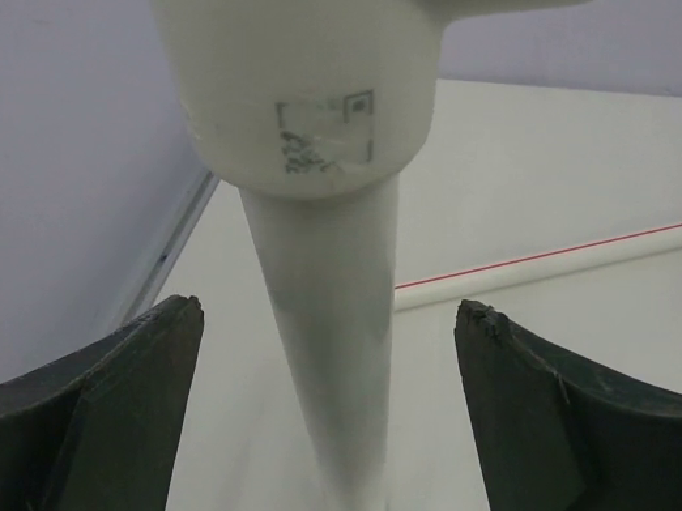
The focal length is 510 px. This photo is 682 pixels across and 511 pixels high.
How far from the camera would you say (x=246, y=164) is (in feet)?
0.22

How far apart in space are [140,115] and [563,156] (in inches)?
17.65

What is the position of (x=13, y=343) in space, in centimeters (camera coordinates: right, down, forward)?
(-25.8, 6.9, 39.9)

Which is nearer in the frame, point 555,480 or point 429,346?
point 555,480

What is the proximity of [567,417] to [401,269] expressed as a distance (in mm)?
402

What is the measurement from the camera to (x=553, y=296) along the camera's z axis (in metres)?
0.45

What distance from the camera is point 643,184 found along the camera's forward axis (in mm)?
525

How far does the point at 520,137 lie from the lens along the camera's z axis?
0.59 meters

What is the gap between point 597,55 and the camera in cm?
60.4

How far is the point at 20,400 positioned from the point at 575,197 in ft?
1.75

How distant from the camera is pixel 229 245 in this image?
0.52 meters

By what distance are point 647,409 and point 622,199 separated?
513 mm

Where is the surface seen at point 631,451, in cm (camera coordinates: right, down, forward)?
(3.6, 2.4, 6.3)

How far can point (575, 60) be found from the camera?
616 mm

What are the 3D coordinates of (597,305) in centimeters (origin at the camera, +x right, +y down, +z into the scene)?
(22.1, 4.3, 44.1)

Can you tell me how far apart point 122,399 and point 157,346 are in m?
0.02

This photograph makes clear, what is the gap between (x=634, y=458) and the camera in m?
0.06

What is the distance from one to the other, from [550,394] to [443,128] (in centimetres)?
55.6

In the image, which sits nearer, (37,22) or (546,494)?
(546,494)

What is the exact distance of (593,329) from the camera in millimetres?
426

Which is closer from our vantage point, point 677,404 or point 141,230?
point 677,404

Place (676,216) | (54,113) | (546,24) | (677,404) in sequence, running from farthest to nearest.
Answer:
(546,24)
(676,216)
(54,113)
(677,404)

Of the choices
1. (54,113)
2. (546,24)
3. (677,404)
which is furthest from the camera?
(546,24)
